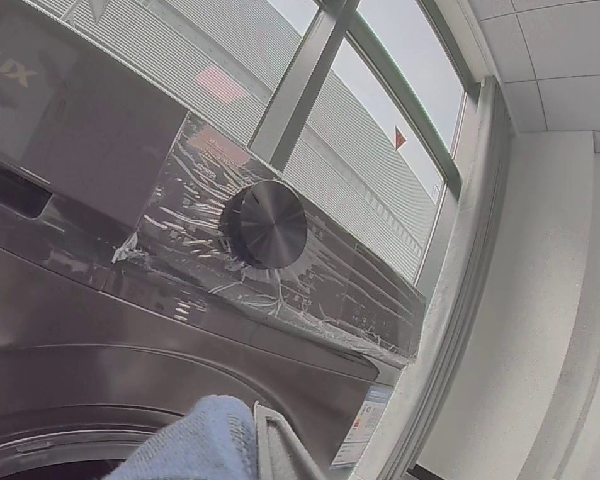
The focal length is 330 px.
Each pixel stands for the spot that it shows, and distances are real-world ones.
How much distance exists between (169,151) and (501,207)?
288.4cm

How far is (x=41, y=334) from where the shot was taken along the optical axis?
13.6cm

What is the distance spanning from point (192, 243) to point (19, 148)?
4.16 inches

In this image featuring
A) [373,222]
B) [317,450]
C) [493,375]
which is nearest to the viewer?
[317,450]

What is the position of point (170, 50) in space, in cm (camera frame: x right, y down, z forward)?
(-38.3, -60.0, 87.5)

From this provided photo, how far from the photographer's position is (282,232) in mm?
220

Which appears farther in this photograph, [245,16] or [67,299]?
[245,16]

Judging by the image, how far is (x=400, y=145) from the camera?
1791mm

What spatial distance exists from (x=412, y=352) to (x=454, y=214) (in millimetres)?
1967

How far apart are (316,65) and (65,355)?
120.0 centimetres

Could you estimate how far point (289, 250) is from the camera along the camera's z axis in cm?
22.3

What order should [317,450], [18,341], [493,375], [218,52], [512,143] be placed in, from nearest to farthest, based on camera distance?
1. [18,341]
2. [317,450]
3. [218,52]
4. [493,375]
5. [512,143]

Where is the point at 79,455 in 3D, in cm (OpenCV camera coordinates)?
(-13.3, 14.0, 15.3)

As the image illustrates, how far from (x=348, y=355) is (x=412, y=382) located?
1.762 metres

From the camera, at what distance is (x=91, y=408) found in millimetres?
163

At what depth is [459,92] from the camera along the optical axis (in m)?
2.303

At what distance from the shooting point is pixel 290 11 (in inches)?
46.25

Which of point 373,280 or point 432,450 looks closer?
point 373,280

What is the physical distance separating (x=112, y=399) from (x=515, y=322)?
263.2cm

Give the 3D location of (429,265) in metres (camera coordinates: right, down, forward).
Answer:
(0.835, 0.164, 2.085)

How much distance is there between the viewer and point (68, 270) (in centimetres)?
14.1

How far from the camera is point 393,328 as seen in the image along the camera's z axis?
1.152 feet

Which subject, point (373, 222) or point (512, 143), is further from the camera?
point (512, 143)
